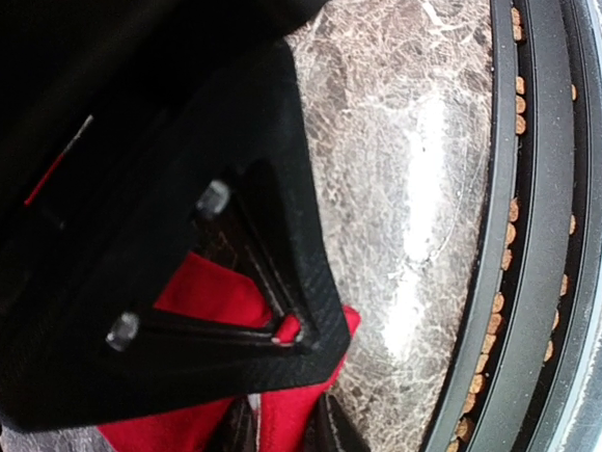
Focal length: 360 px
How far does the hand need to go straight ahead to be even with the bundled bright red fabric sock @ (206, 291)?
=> 0.6 in
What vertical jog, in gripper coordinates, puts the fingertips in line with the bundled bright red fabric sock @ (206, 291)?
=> up by 1.1 in
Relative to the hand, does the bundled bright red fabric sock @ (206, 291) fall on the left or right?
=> left
